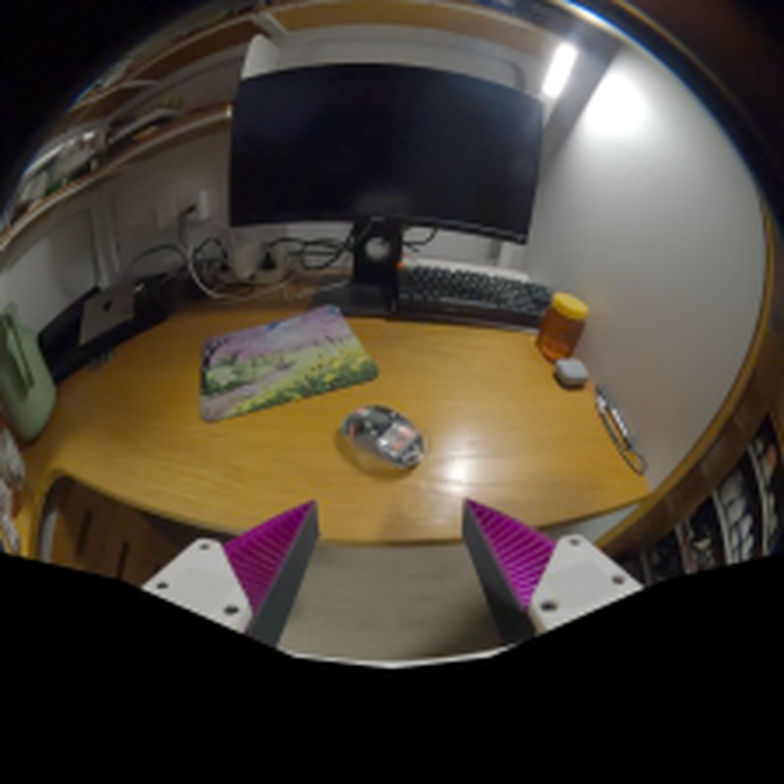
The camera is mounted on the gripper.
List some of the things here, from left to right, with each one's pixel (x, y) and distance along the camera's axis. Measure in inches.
floral mouse pad: [267, 365], 17.3 in
transparent computer mouse: [383, 432], 12.9 in
black keyboard: [425, 288], 22.2 in
orange bottle: [561, 327], 19.3 in

